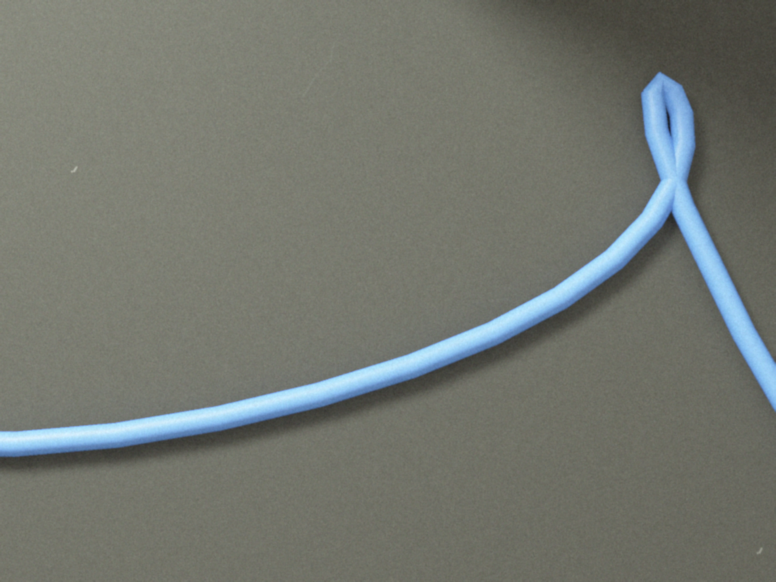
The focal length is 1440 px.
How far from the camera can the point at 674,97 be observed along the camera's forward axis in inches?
13.52

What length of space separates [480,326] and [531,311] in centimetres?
1.2

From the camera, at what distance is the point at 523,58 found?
1.143 feet

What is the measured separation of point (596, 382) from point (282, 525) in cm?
7.9

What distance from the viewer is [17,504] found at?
1.045 feet

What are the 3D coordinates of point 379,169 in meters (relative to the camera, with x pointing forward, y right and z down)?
(0.340, -0.002, -0.029)

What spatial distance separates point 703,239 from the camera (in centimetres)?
33.6

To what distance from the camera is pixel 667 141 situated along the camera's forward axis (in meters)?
0.341

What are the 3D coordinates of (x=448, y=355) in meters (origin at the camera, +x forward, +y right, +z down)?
(0.327, 0.014, 0.015)

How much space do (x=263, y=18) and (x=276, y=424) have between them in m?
0.097

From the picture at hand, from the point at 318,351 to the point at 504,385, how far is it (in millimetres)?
44

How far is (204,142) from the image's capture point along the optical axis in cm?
33.9

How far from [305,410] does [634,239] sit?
86 mm

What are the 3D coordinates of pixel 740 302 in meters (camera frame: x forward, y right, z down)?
(0.334, 0.082, 0.003)

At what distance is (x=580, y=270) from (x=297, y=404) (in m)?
0.073

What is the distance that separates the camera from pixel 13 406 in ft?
1.059

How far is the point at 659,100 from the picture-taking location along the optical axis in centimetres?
34.3

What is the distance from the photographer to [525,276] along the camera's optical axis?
337mm
